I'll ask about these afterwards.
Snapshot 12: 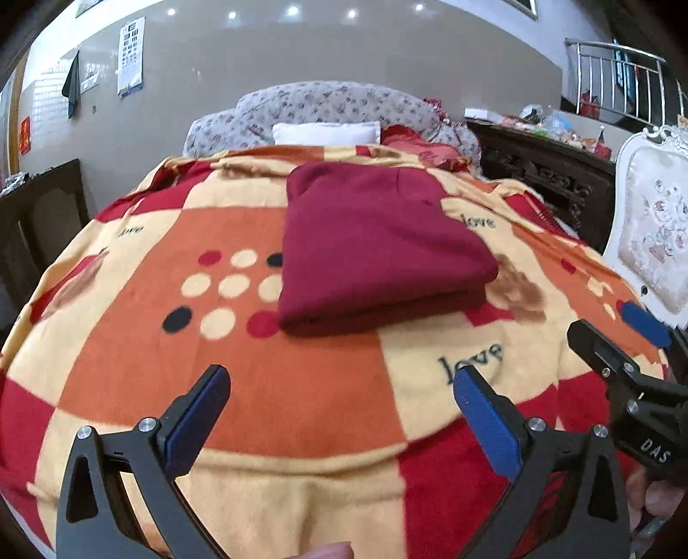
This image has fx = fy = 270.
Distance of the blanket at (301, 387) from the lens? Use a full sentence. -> The z-distance from the camera to the blanket at (301, 387) is 162 millimetres.
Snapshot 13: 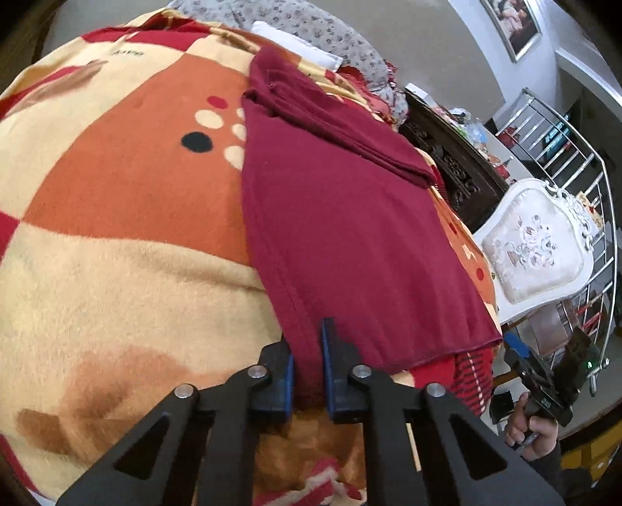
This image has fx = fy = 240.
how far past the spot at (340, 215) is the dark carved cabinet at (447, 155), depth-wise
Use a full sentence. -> Along the optical axis, the dark carved cabinet at (447, 155) lies beyond the spot at (340, 215) by 899 millimetres.
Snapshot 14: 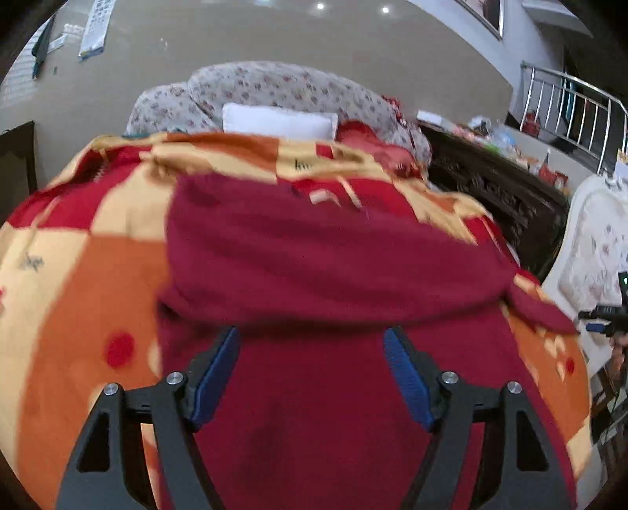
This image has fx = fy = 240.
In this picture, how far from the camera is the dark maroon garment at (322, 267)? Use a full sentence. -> The camera depth at the dark maroon garment at (322, 267) is 218 millimetres.
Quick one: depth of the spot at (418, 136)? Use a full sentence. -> From the lens, the spot at (418, 136) is about 969 millimetres away.
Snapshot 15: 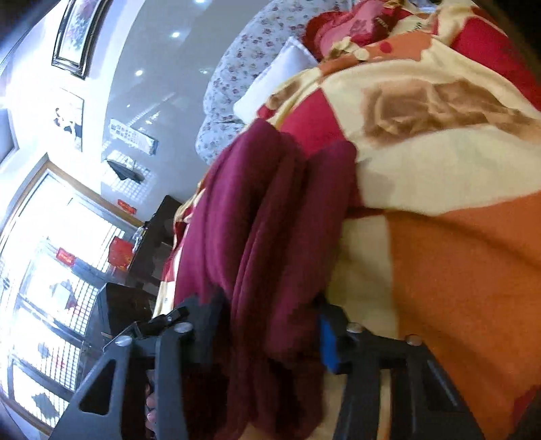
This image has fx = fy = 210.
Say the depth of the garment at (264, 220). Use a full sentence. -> The garment at (264, 220) has a depth from the camera of 103 millimetres.
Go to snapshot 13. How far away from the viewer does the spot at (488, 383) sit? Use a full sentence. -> From where the picture was taken, the spot at (488, 383) is about 194 millimetres away.
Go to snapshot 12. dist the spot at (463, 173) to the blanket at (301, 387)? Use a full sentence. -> The vector from the spot at (463, 173) to the blanket at (301, 387) has a length of 987 millimetres.
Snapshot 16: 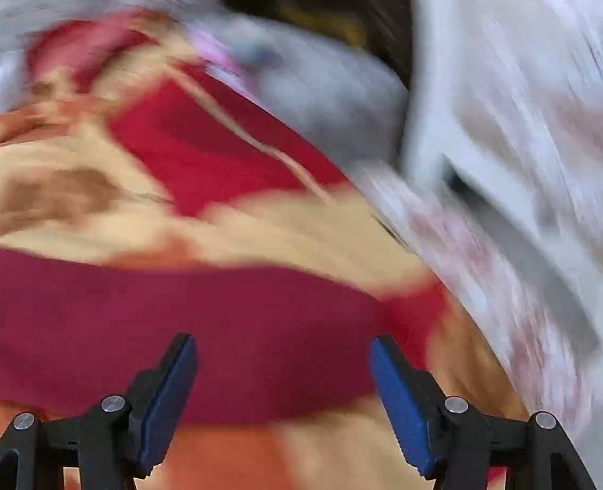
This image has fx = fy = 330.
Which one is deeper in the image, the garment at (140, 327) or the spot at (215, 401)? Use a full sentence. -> In this photo, of the spot at (215, 401) and the garment at (140, 327), the more distant one is the garment at (140, 327).
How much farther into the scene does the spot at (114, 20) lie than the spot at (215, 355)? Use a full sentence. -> From the camera, the spot at (114, 20) is more distant than the spot at (215, 355) by 400 millimetres.
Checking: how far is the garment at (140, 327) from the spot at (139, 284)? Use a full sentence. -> A string stretched from the garment at (140, 327) to the spot at (139, 284) would measure 39 millimetres.
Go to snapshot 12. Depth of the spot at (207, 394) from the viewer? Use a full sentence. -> The range from the camera to the spot at (207, 394) is 83 millimetres.
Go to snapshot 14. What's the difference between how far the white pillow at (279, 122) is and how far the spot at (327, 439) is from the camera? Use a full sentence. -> Compared with the spot at (327, 439), the white pillow at (279, 122) is farther from the lens by 577 millimetres.
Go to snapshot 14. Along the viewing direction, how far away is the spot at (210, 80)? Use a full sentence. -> The range from the camera to the spot at (210, 80) is 625 millimetres.
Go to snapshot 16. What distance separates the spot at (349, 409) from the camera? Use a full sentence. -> The depth of the spot at (349, 409) is 157 millimetres.
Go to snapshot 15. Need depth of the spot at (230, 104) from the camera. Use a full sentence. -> The picture puts the spot at (230, 104) at a depth of 767 millimetres.
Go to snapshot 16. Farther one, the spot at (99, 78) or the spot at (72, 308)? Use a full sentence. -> Of the spot at (99, 78) and the spot at (72, 308), the camera is farther from the spot at (99, 78).
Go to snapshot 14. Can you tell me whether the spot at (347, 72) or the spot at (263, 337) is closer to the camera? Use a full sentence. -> The nearer to the camera, of the spot at (347, 72) and the spot at (263, 337), is the spot at (263, 337).
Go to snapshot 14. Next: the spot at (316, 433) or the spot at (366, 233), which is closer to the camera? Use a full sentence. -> Looking at the spot at (316, 433) and the spot at (366, 233), the camera sits closer to the spot at (316, 433).
